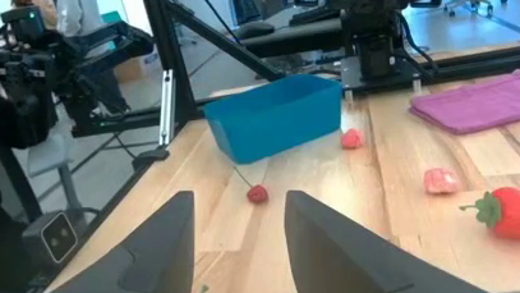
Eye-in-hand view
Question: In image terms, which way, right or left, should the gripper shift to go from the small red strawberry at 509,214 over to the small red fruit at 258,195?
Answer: left

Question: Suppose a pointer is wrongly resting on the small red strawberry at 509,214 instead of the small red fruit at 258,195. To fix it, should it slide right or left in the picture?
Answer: left

